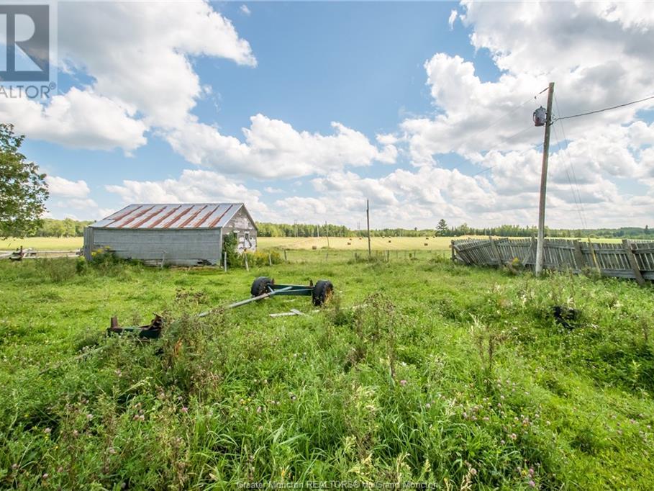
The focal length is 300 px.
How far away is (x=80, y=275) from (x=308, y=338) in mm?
16939

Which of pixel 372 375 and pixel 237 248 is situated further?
pixel 237 248

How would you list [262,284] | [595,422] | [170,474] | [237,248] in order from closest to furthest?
[170,474]
[595,422]
[262,284]
[237,248]

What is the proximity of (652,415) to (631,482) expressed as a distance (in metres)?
1.47

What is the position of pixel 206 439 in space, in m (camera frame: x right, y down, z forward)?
(-1.08, 1.74, 2.72)

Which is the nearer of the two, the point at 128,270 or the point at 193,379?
the point at 193,379

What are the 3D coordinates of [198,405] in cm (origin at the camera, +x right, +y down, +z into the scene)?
(-130, 164, 310)

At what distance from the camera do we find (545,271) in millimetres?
12909

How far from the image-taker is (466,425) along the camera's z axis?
2817 millimetres

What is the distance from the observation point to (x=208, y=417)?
288 centimetres

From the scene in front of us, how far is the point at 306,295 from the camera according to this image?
413 inches

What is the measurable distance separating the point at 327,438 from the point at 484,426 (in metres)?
1.60

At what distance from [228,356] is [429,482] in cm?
281

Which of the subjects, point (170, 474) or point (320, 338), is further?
point (320, 338)

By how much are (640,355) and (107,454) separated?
281 inches

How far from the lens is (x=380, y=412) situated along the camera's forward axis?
2966 mm

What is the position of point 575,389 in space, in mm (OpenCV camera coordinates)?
(3422, 1990, 3954)

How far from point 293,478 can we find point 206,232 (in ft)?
73.0

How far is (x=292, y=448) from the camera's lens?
8.58ft

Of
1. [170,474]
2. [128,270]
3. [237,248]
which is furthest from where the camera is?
[237,248]

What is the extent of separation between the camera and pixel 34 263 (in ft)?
62.8

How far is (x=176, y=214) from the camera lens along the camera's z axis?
25.8 m

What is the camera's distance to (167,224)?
2355 centimetres
